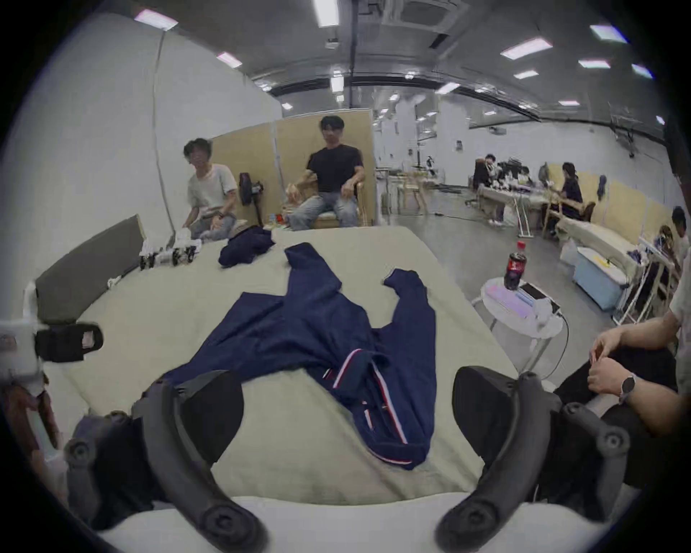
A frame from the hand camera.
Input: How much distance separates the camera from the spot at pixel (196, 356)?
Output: About 0.372 metres.
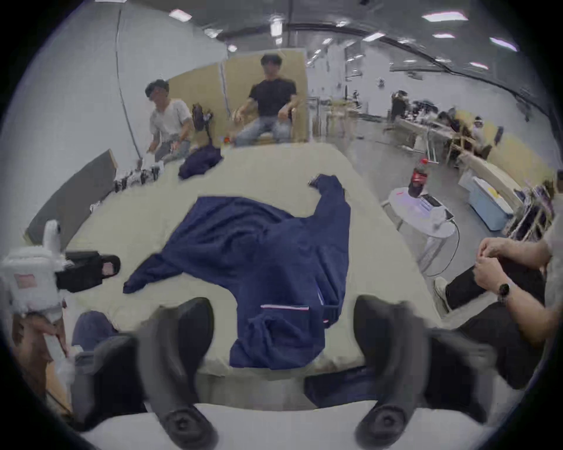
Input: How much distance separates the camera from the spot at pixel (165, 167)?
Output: About 1.073 metres.
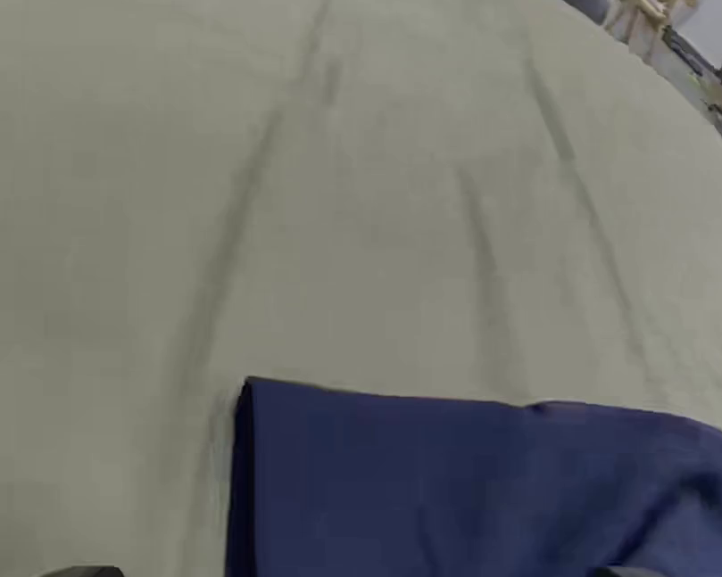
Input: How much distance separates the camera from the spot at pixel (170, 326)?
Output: About 0.175 metres.
